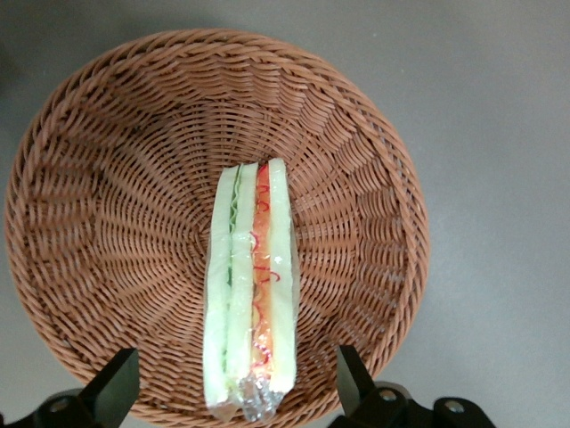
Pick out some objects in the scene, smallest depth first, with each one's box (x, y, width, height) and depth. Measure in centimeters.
1. wrapped sandwich: [203, 159, 96, 262]; 19.4 cm
2. brown wicker basket: [5, 29, 423, 398]; 26.9 cm

